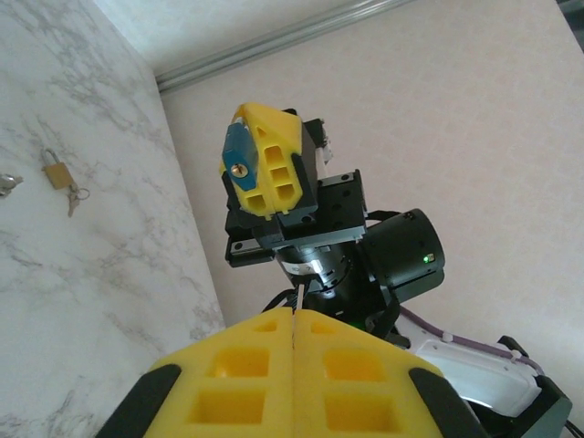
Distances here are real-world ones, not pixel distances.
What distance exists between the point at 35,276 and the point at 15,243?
3.2cm

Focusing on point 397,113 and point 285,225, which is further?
point 397,113

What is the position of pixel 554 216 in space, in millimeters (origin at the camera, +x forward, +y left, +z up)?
(751, -560, 2)

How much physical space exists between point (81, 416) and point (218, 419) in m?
0.311

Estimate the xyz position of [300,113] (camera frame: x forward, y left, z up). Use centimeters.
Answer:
(84.1, -2.3, 24.4)

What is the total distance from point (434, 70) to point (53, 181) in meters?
0.800

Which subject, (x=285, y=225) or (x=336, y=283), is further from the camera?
(x=336, y=283)

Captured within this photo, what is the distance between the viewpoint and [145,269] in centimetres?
48.5

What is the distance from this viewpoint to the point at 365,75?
83.9 centimetres

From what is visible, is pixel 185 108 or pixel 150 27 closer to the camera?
pixel 150 27

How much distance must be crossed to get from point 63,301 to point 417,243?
312 mm

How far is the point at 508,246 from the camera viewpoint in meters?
0.752

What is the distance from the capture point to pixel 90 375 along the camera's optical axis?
31.9 cm

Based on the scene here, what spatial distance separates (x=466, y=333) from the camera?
2.410 feet

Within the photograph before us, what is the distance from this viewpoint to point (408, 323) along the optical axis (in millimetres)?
358

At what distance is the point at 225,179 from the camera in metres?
0.209

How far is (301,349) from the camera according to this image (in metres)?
0.071
